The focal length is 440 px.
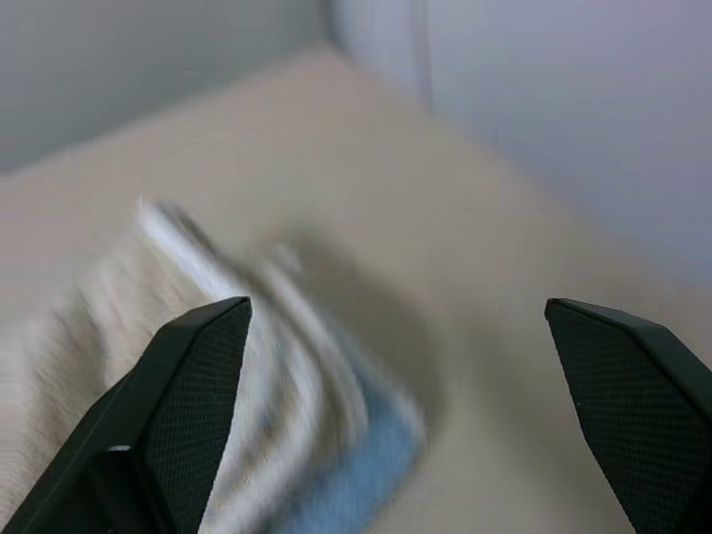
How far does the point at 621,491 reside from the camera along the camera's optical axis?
0.248ft

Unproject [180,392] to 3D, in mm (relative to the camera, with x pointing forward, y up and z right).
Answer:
(66, -19, -26)

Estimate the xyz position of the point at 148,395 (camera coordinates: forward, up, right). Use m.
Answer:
(0.062, -0.018, -0.029)

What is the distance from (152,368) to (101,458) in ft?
0.047

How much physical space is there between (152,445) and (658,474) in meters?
0.075

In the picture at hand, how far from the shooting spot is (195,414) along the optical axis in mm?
71

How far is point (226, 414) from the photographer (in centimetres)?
8.8

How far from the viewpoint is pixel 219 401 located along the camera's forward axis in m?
0.084

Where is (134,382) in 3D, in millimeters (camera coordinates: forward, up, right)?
(65, -17, -32)

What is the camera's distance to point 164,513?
0.062 meters

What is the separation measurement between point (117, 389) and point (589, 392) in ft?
0.281

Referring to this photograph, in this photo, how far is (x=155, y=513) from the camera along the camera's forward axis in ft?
0.198

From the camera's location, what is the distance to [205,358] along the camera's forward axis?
0.077 m

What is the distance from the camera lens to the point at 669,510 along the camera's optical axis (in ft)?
0.214

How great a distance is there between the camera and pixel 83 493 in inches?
2.15

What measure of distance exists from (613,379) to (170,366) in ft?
0.248
